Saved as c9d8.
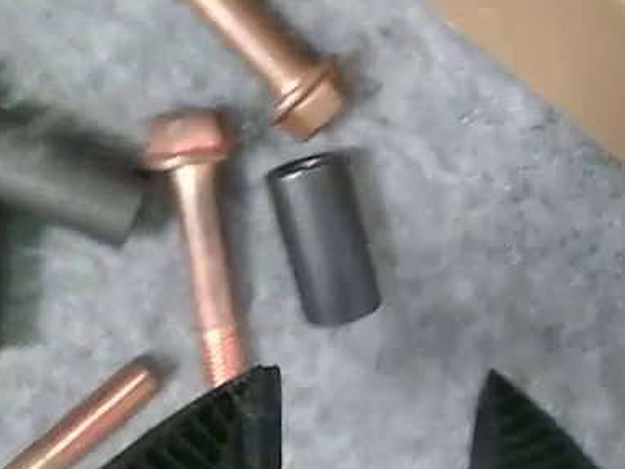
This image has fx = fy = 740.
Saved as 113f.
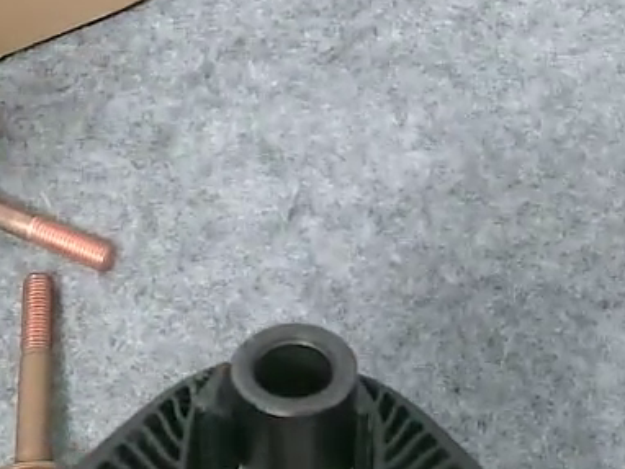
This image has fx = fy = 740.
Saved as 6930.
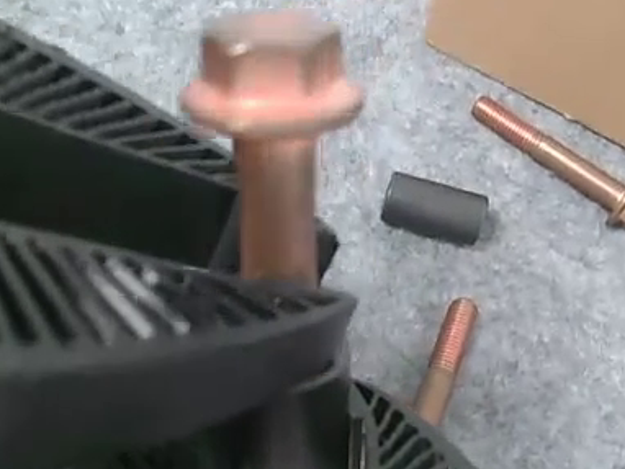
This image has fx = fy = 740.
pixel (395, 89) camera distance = 11.5 inches
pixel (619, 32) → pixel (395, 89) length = 3.3 inches
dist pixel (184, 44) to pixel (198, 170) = 7.9 inches
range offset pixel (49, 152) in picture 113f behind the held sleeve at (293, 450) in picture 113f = 6.5 inches
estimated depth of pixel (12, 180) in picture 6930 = 3.8 inches
